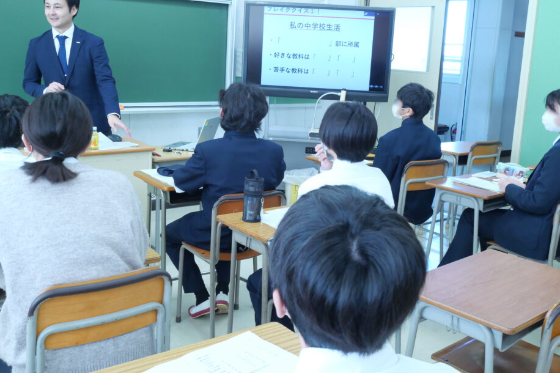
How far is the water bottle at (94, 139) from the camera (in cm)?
346.3
